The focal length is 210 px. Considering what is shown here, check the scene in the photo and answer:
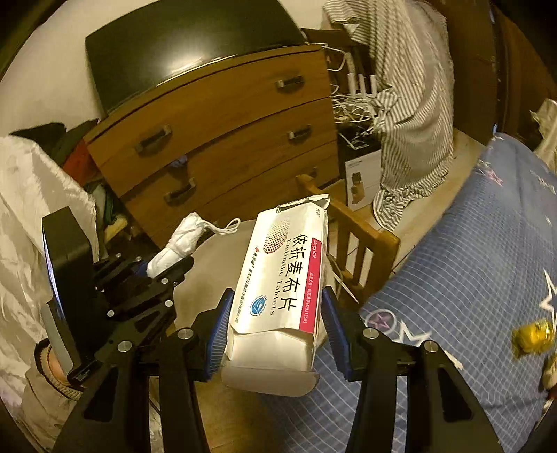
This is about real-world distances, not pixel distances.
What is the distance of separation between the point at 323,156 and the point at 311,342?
31.47 inches

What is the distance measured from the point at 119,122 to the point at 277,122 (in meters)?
0.47

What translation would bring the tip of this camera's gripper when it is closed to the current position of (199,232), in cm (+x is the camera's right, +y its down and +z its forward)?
(-8.5, -4.2, 9.2)

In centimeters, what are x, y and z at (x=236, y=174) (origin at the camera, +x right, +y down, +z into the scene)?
(-13.1, -20.3, 65.0)

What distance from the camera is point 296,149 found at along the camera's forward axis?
0.71 meters

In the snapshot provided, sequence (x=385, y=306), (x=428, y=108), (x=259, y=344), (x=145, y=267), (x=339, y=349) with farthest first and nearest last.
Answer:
(x=428, y=108) → (x=385, y=306) → (x=145, y=267) → (x=259, y=344) → (x=339, y=349)

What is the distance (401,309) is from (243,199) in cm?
60.3

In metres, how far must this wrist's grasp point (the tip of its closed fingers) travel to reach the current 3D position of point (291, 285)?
0.02

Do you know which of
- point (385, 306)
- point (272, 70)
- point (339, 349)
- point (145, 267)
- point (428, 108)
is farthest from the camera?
point (428, 108)

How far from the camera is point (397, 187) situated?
101.7 cm

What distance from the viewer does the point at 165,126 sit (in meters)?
0.44

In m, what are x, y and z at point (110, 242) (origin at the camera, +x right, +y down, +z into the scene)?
(-0.565, 0.012, 0.559)

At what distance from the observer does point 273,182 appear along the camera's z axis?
74.3 cm

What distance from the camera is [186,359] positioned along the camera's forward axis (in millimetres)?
64

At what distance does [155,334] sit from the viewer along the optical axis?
0.13m

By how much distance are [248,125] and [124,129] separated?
0.36m

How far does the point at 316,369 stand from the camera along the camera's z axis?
219 mm

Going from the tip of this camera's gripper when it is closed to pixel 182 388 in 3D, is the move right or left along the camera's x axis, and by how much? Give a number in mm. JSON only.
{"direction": "left", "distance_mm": 30}

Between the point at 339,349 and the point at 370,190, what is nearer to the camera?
the point at 339,349

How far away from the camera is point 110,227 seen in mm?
523

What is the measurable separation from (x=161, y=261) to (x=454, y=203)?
21.15 inches

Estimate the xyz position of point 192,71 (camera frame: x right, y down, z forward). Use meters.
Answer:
(-0.217, -0.423, 0.388)

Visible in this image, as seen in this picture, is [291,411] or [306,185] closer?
[291,411]

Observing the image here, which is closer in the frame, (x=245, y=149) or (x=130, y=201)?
(x=130, y=201)

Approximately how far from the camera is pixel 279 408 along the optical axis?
20.1 centimetres

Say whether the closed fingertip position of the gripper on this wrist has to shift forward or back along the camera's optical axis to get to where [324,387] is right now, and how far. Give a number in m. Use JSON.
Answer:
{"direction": "forward", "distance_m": 0.070}

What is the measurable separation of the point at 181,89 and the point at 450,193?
143.1cm
